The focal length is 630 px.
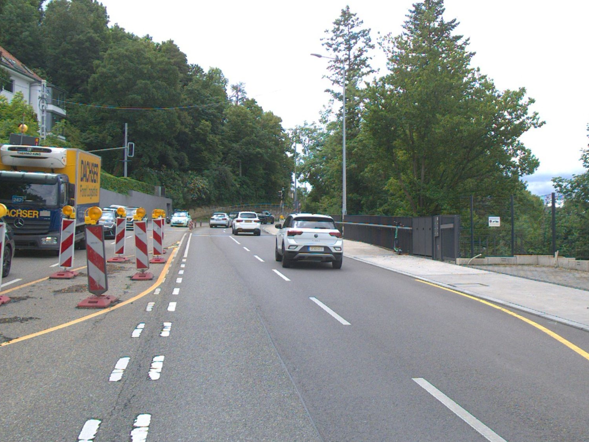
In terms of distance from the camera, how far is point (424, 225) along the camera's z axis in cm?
2350

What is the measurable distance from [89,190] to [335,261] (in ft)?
33.6

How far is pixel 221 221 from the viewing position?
62.8 metres

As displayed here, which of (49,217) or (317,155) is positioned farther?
(317,155)

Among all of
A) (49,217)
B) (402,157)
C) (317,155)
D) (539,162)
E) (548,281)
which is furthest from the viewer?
(317,155)

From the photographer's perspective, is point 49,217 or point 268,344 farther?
point 49,217

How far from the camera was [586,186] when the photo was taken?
68.7ft

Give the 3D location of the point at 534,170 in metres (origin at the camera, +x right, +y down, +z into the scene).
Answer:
(9.62, -1.93, 24.92)

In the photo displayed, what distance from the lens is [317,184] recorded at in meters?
64.4

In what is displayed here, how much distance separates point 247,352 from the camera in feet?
23.2

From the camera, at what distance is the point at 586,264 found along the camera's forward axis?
18.0m

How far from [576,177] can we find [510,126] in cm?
468

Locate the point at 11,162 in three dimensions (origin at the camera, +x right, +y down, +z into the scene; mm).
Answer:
(-8989, -1780, 20489)

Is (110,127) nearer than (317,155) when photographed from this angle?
No

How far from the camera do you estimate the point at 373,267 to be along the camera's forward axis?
64.7 feet

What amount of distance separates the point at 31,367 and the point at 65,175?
1596 cm

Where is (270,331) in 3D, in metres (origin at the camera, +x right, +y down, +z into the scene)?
(-0.32, 1.38, 8.30)

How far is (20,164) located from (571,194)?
1823 cm

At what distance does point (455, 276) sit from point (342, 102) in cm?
3466

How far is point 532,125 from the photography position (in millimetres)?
23164

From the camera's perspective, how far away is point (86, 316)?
31.0 ft

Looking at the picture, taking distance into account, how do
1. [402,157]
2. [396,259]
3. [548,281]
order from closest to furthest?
[548,281] < [396,259] < [402,157]

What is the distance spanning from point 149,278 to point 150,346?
7134 millimetres
